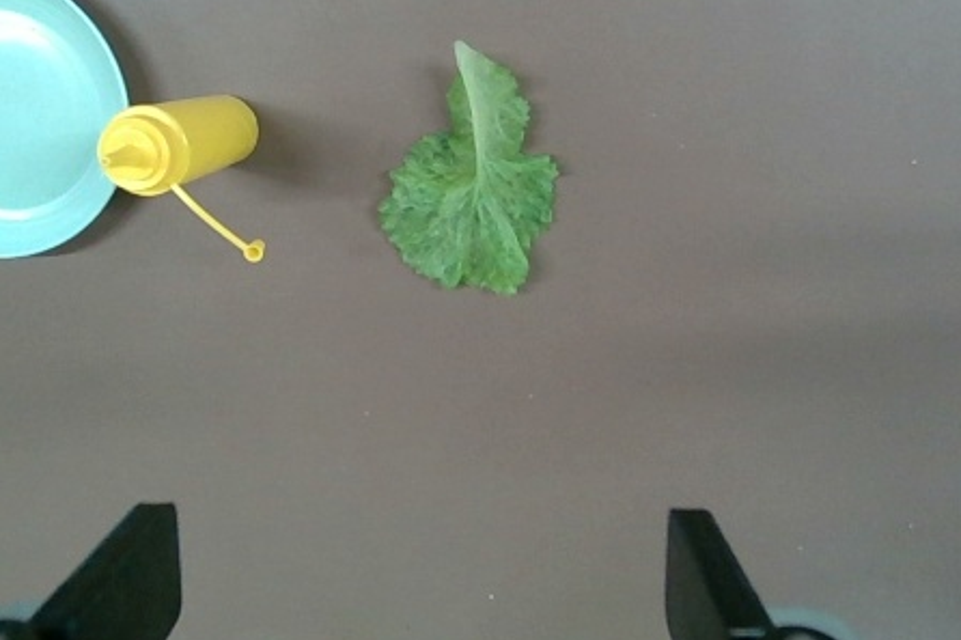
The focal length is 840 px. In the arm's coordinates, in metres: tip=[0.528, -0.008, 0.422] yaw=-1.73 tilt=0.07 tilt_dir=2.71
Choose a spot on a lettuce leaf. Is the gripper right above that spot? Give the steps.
Lettuce leaf: pixel (464, 212)
Where the gripper would land: (475, 203)
Gap right in the image ~ -0.007 m
Gap up in the image ~ -0.006 m
Image right, in the arm's axes = (cos(yaw), sin(yaw)) = (cos(-1.73), sin(-1.73)) = (-0.159, -0.987)
Image up, in the arm's axes = (-sin(yaw), cos(yaw)) = (0.987, -0.159)
Move = gap right * image right + gap up * image up = -0.007 * (-0.159, -0.987) + (-0.006) * (0.987, -0.159) = (-0.005, 0.008) m
Target = tip + move = (0.528, -0.008) + (-0.005, 0.008) = (0.523, 0.000) m
Distance to move = sqrt((-0.005)**2 + 0.008**2) = 0.009 m
Lined up (within 0.02 m)? 0.009 < 0.02, so yes
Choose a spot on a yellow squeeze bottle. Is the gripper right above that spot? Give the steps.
Yellow squeeze bottle: pixel (158, 147)
Where the gripper would land: (475, 203)
Gap right in the image ~ -0.159 m
Gap up in the image ~ 0.051 m
Image right, in the arm's axes = (cos(yaw), sin(yaw)) = (cos(-1.73), sin(-1.73)) = (-0.159, -0.987)
Image up, in the arm's axes = (-sin(yaw), cos(yaw)) = (0.987, -0.159)
Move = gap right * image right + gap up * image up = -0.159 * (-0.159, -0.987) + 0.051 * (0.987, -0.159) = (0.076, 0.149) m
Target = tip + move = (0.528, -0.008) + (0.076, 0.149) = (0.604, 0.141) m
Distance to move = sqrt(0.076**2 + 0.149**2) = 0.167 m
Lined up (within 0.02 m)? 0.167 >= 0.02, so no
